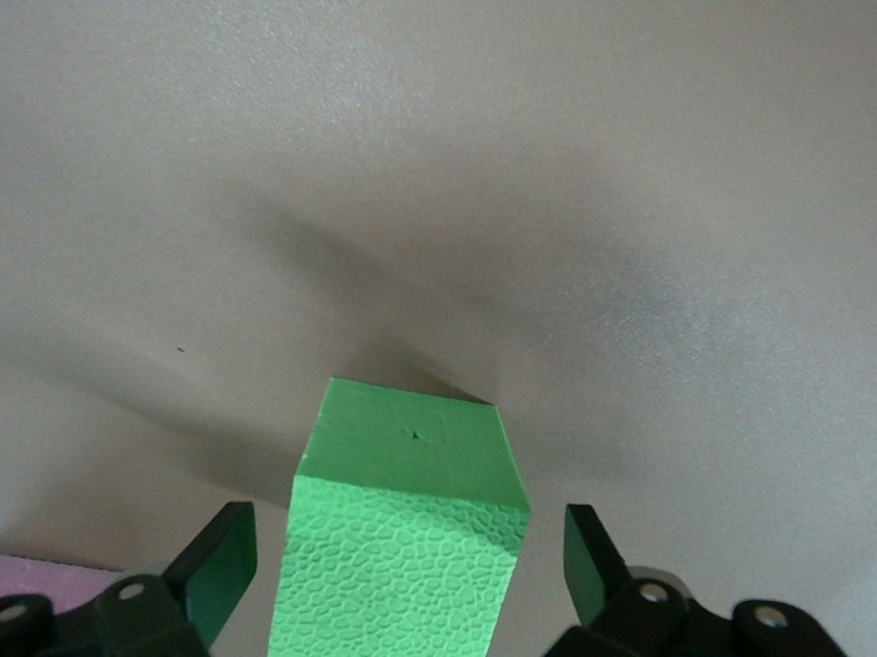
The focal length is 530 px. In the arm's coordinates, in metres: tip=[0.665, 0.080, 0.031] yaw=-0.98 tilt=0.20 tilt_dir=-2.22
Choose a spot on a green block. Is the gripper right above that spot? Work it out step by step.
Green block: at (404, 534)
Where the gripper would land: (409, 534)
Gap right in the picture ≈ -0.001 m
Gap up in the picture ≈ 0.019 m
Picture right, in the arm's axes = (cos(yaw), sin(yaw)) = (cos(-0.98), sin(-0.98)) = (0.557, -0.830)
Picture up, in the arm's axes = (-sin(yaw), cos(yaw)) = (0.830, 0.557)
Move = gap right * picture right + gap up * picture up = -0.001 * (0.557, -0.830) + 0.019 * (0.830, 0.557) = (0.015, 0.011) m
Target = tip + move = (0.665, 0.080) + (0.015, 0.011) = (0.680, 0.091) m
Distance to move = sqrt(0.015^2 + 0.011^2) = 0.019 m
Lined up (within 0.02 m)? 0.019 < 0.02, so yes
